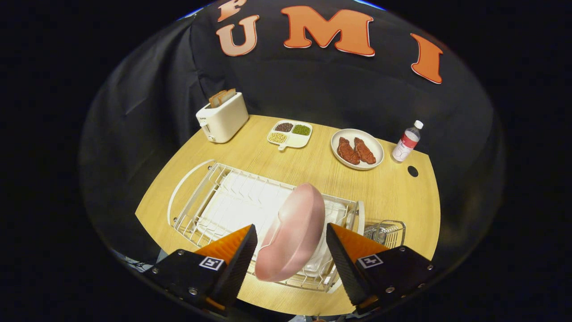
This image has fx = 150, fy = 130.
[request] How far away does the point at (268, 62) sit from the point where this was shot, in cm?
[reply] I'd estimate 45.6 centimeters.
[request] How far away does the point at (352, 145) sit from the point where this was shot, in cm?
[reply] I'd estimate 48.3 centimeters.
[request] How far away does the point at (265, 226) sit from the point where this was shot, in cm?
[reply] I'd estimate 31.6 centimeters.
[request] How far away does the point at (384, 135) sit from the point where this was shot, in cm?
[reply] I'd estimate 53.1 centimeters.
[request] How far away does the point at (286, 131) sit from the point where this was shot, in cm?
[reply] I'd estimate 53.8 centimeters.
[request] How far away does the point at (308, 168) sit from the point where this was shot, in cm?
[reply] I'd estimate 42.7 centimeters.
